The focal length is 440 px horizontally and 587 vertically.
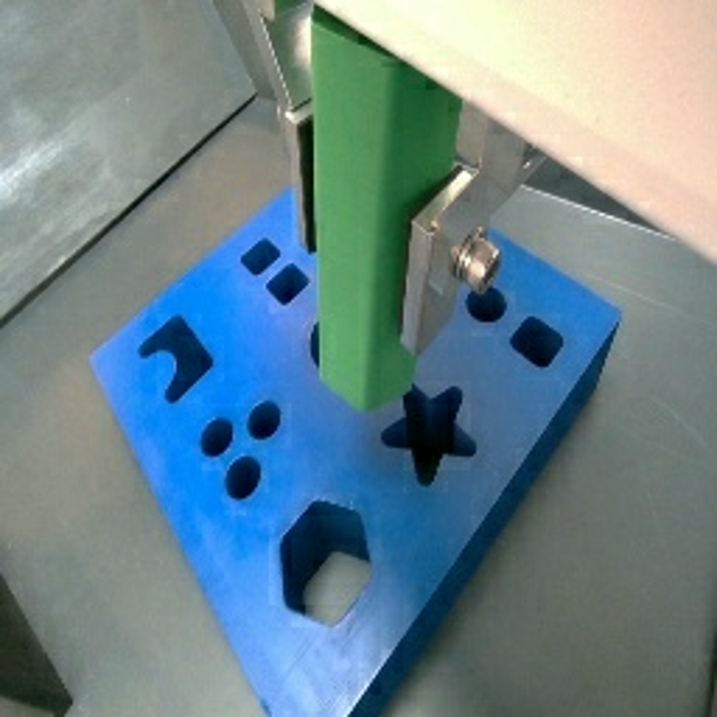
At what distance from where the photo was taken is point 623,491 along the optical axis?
9.38 inches

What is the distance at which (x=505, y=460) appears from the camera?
0.670 ft

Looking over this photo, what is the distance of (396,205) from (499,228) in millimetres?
272

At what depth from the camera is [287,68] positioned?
0.113 m

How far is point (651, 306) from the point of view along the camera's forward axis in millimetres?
295

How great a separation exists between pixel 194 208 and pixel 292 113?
35.0cm

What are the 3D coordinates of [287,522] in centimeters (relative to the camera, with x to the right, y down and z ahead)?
(-3.0, 5.8, 20.5)

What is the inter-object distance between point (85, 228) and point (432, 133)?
0.429 m

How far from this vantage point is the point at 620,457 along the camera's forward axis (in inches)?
9.74

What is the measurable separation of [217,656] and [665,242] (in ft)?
1.202

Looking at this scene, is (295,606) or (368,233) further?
(295,606)

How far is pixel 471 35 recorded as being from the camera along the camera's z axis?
0.215 feet

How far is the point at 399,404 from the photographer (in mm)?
227

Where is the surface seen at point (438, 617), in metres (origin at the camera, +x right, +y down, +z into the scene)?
(0.042, 0.093, 0.208)

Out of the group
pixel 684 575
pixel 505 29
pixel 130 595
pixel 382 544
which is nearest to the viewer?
pixel 505 29

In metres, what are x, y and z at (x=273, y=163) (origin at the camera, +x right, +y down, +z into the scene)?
(-0.080, -0.151, 0.451)

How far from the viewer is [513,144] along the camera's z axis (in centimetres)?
8.8

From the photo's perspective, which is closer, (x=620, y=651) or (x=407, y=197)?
(x=407, y=197)

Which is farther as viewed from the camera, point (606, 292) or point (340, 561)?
point (606, 292)

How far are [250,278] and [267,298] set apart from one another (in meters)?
0.021

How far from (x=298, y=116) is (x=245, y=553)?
0.147m

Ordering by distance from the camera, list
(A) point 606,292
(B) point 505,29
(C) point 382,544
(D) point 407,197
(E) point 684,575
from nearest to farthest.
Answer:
(B) point 505,29
(D) point 407,197
(C) point 382,544
(E) point 684,575
(A) point 606,292

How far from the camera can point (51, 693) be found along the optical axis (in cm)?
21.7
